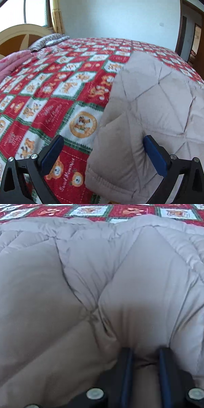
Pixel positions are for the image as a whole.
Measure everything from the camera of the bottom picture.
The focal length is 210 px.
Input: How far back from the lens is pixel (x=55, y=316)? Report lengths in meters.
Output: Approximately 0.119 m.
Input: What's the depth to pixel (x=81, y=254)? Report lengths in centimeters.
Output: 16.0 cm, roughly.
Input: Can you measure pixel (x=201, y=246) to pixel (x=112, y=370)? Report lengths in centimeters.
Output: The distance is about 11.6 cm.
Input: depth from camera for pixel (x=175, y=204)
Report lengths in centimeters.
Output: The camera is 46.2 cm from pixel (x=175, y=204).
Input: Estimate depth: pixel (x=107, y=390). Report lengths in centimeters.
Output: It's about 7.7 cm away.
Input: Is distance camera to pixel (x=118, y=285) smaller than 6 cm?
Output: No.
